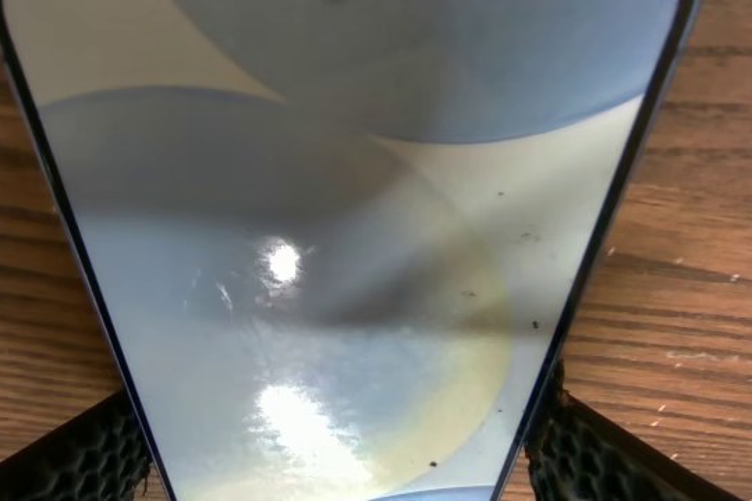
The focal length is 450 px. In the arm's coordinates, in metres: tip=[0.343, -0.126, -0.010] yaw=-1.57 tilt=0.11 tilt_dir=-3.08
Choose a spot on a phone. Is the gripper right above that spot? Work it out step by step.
Phone: at (337, 166)
Going straight down, the gripper lands at: (316, 411)
Error right in the image ≈ 0.003 m
Error up in the image ≈ 0.054 m
Image right, in the arm's axes = (cos(yaw), sin(yaw)) = (cos(-1.57), sin(-1.57)) = (0.001, -1.000)
Image up, in the arm's axes = (-sin(yaw), cos(yaw)) = (1.000, 0.001)
Move = error right × image right + error up × image up = 0.003 × (0.001, -1.000) + 0.054 × (1.000, 0.001) = (0.054, -0.003) m
Target = tip + move = (0.343, -0.126) + (0.054, -0.003) = (0.397, -0.129) m
Distance to move = √(0.054² + (-0.003)²) = 0.054 m
Lined up (within 0.02 m)? 0.054 ≥ 0.02, so no
